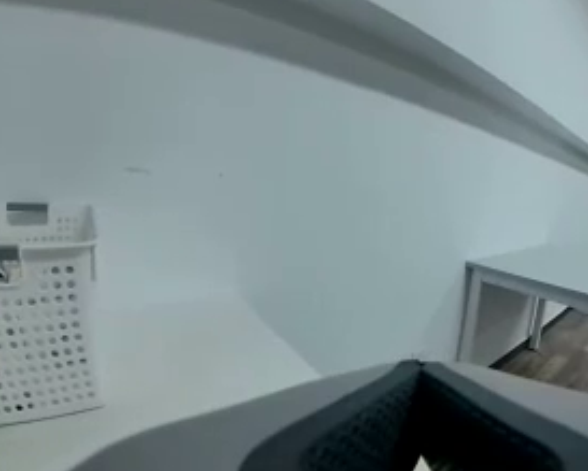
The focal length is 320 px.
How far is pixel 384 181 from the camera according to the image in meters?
0.946

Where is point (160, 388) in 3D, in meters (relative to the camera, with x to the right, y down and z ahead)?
(-0.196, 0.211, 0.461)

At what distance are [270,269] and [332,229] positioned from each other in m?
0.201

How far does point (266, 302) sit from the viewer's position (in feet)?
2.778

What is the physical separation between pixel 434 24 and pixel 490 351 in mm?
1593

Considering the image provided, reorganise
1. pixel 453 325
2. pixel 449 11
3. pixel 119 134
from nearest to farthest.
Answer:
1. pixel 119 134
2. pixel 449 11
3. pixel 453 325

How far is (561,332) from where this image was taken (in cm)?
183.8

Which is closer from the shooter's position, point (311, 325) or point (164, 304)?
point (164, 304)

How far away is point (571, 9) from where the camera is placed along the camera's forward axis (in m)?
1.133

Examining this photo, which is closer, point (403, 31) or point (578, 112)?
point (403, 31)

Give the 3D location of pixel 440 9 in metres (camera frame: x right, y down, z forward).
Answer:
(0.357, -0.630, 0.710)

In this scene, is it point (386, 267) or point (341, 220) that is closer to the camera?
point (341, 220)

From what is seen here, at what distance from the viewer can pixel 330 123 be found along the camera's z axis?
0.827m

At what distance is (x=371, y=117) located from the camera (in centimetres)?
87.8

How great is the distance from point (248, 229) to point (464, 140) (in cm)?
86.0

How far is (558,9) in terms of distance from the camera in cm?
105.7

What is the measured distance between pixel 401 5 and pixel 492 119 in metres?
0.769

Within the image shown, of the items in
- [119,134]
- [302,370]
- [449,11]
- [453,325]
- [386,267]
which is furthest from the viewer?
[453,325]

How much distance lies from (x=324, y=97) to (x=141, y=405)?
0.737 meters

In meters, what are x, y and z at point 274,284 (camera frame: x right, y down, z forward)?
(-0.050, 0.124, 0.849)

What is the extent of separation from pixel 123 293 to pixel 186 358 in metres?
0.246

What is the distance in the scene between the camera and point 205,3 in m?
0.630

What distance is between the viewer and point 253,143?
75.4cm
